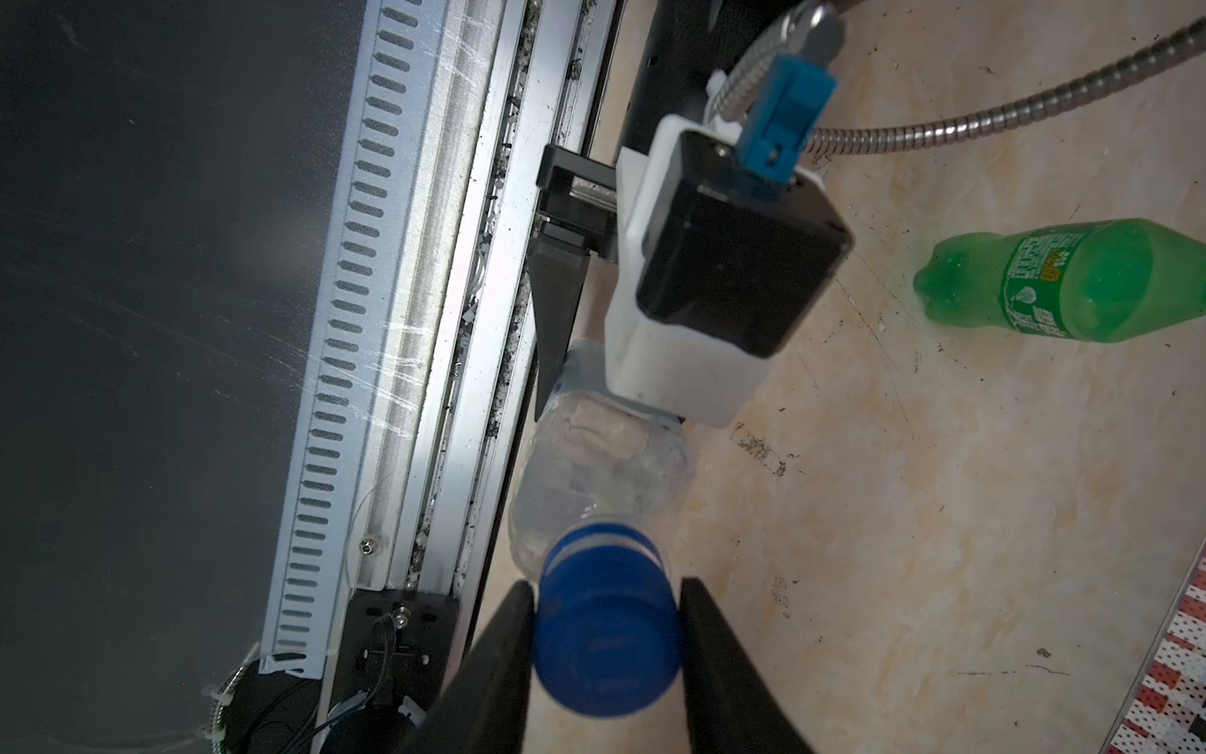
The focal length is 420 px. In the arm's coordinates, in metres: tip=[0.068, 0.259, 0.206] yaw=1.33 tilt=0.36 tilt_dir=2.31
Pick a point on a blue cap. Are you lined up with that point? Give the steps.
Blue cap: at (604, 642)
Spot straight below the gripper: (609, 611)
Error right in the picture ≈ -0.003 m
Error up in the picture ≈ 0.001 m
Picture right, in the arm's axes = (cos(yaw), sin(yaw)) = (cos(1.33), sin(1.33)) = (0.238, 0.971)
Picture up, in the arm's axes = (-sin(yaw), cos(yaw)) = (-0.971, 0.238)
Move = error right × picture right + error up × picture up = -0.003 × (0.238, 0.971) + 0.001 × (-0.971, 0.238) = (-0.002, -0.003) m
Target = tip + move = (0.068, 0.259) + (-0.002, -0.003) = (0.066, 0.256) m
Length of the move = √((-0.002)² + (-0.003)²) = 0.004 m
Lined up (within 0.02 m)? 0.004 < 0.02, so yes
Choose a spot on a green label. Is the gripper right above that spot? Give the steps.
Green label: at (1037, 287)
Spot straight below the gripper: (609, 611)
Error right in the picture ≈ 0.270 m
Error up in the picture ≈ 0.072 m
Picture right, in the arm's axes = (cos(yaw), sin(yaw)) = (cos(1.33), sin(1.33)) = (0.238, 0.971)
Picture up, in the arm's axes = (-sin(yaw), cos(yaw)) = (-0.971, 0.238)
Move = error right × picture right + error up × picture up = 0.270 × (0.238, 0.971) + 0.072 × (-0.971, 0.238) = (-0.006, 0.279) m
Target = tip + move = (0.068, 0.259) + (-0.006, 0.279) = (0.062, 0.538) m
Length of the move = √((-0.006)² + 0.279²) = 0.279 m
Lined up (within 0.02 m)? 0.279 ≥ 0.02, so no
